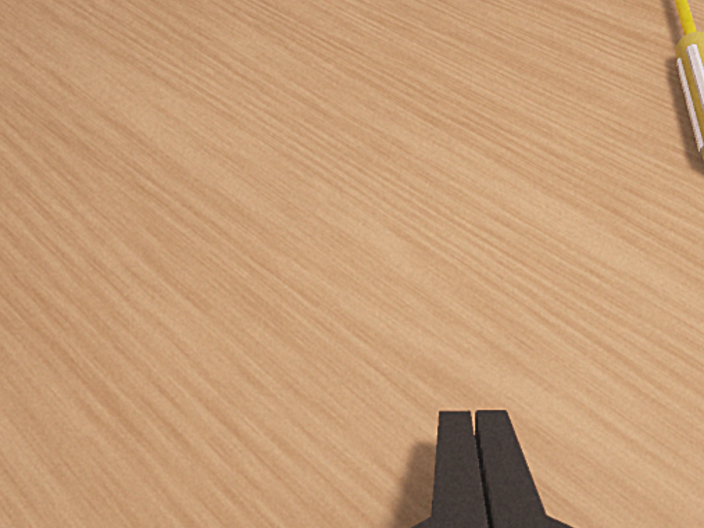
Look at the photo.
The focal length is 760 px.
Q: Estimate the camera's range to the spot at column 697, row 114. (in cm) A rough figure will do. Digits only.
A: 19
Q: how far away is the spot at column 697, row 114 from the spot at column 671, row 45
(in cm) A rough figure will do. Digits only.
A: 5
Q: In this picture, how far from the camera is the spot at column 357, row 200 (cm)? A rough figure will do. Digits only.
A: 19
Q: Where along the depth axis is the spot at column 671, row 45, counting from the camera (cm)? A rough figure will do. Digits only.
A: 23
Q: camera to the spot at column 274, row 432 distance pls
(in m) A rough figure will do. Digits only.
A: 0.14
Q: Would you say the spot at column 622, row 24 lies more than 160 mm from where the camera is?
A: yes
